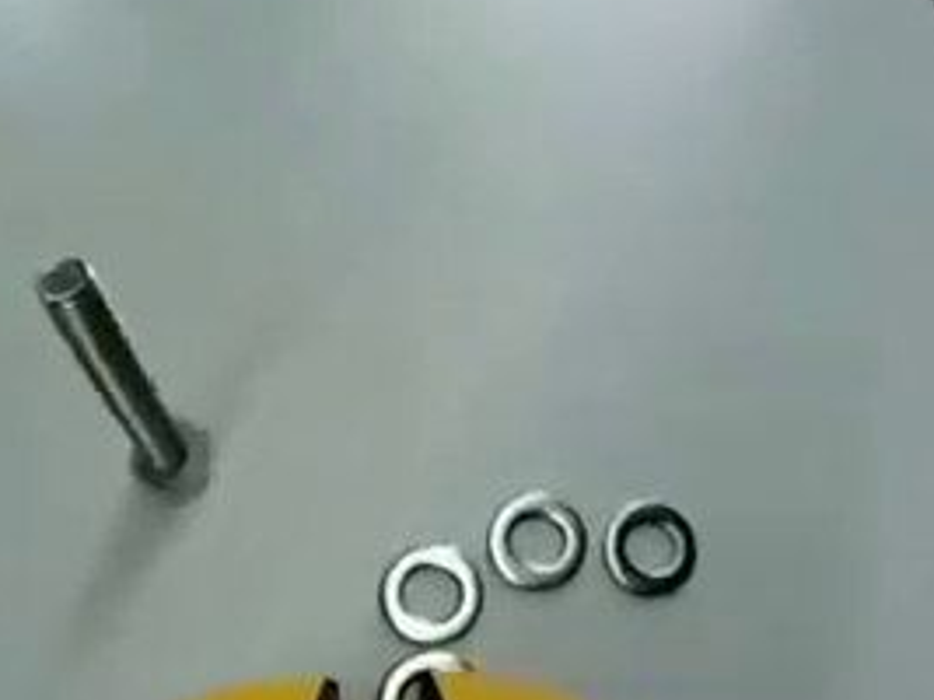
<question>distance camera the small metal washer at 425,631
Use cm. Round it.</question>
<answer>I'd say 13 centimeters.</answer>
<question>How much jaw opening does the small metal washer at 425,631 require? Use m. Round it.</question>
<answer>It measures about 0.02 meters.</answer>
